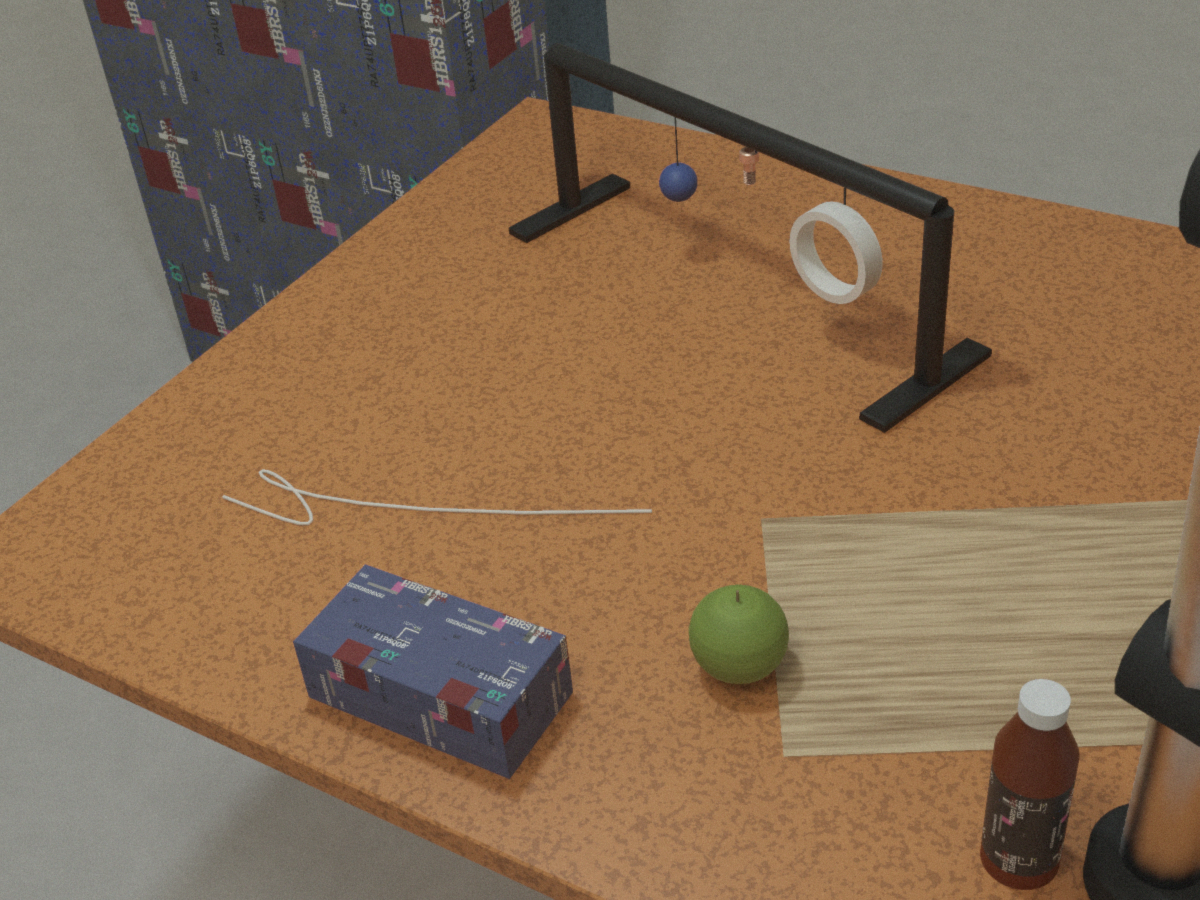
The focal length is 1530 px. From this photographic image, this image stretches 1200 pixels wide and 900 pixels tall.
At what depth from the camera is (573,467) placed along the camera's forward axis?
4.573ft

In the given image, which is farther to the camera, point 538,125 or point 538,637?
point 538,125

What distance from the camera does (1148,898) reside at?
965 millimetres

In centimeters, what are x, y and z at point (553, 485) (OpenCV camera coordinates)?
(-4.2, 3.2, 137.6)

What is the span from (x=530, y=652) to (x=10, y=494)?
6.370 ft

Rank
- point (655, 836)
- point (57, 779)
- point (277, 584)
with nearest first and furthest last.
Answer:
1. point (655, 836)
2. point (277, 584)
3. point (57, 779)

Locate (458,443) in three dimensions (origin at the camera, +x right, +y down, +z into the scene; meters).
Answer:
(-0.132, -0.006, 1.434)

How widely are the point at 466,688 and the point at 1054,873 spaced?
1.387 feet

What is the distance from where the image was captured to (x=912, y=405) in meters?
1.410

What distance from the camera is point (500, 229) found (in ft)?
5.682

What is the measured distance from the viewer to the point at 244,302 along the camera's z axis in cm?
285.7

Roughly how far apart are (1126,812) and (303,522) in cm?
72.3

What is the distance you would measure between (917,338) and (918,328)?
1.2 cm

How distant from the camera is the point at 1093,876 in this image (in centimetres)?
99.0

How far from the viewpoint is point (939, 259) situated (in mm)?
1341

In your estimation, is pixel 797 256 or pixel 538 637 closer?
pixel 538 637

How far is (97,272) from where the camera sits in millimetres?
3367
